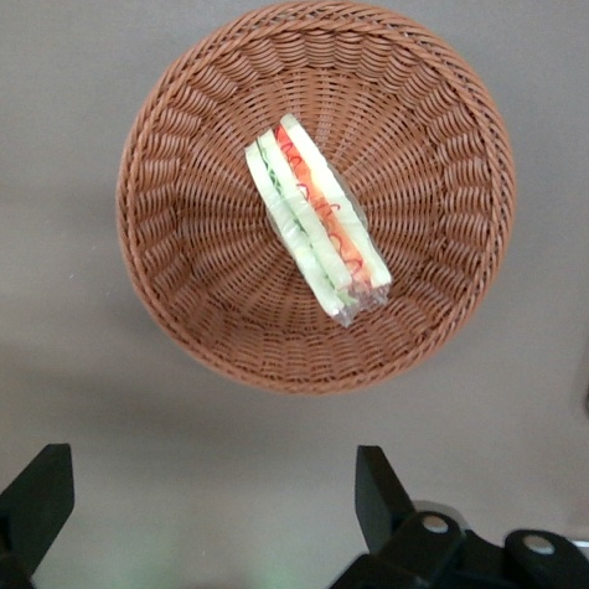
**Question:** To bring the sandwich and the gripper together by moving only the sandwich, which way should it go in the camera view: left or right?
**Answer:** Left.

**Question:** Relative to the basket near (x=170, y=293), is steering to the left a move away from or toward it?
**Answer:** Toward.

